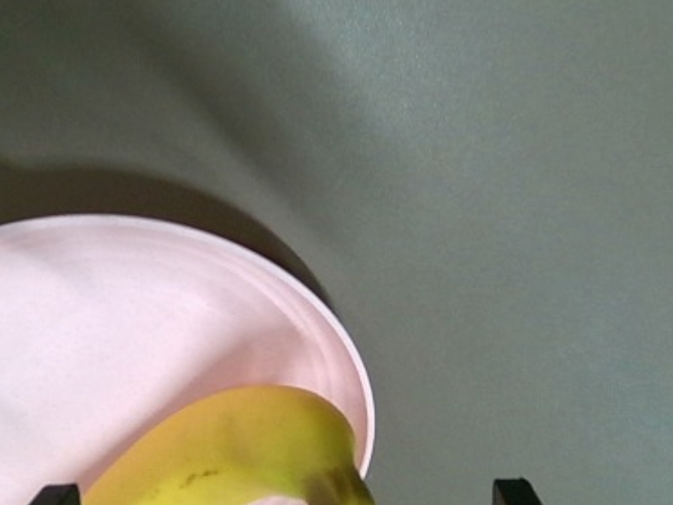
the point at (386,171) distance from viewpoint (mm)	251
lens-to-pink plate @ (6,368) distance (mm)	251
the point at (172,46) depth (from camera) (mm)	220
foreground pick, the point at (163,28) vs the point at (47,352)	point at (163,28)
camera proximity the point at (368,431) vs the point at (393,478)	point at (368,431)
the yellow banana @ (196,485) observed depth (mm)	239
